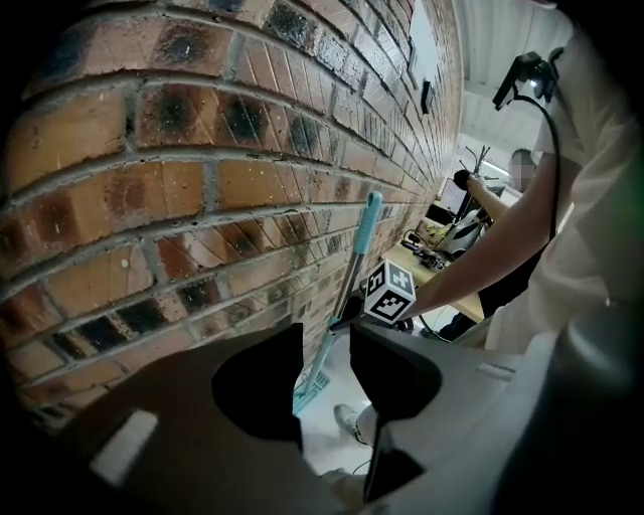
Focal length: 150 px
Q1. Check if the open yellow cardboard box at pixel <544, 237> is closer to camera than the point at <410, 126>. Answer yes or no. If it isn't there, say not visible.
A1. not visible

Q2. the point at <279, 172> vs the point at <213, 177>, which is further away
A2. The point at <279, 172>.

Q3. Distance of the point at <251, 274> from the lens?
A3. Around 19.6 cm.

